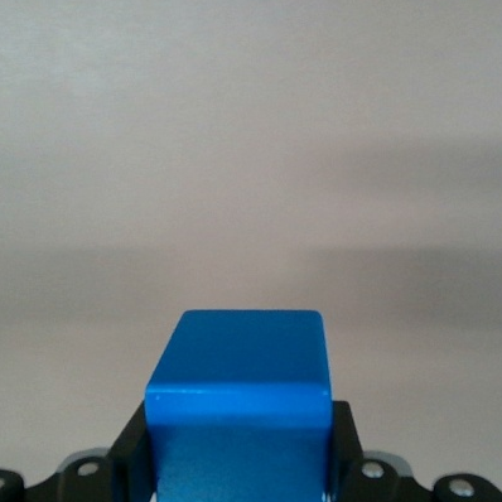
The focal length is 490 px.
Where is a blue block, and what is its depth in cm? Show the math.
Location: (240, 419)
Edges: (146, 420), (332, 420)
Apparent size = 332 - 146 = 186 px
True size ≈ 5.1 cm
Depth = focal length · true size / apparent size = 490 · 5.1 / 186 = 13.4 cm
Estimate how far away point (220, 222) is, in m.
0.344
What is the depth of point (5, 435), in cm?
40.8
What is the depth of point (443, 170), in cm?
32.7
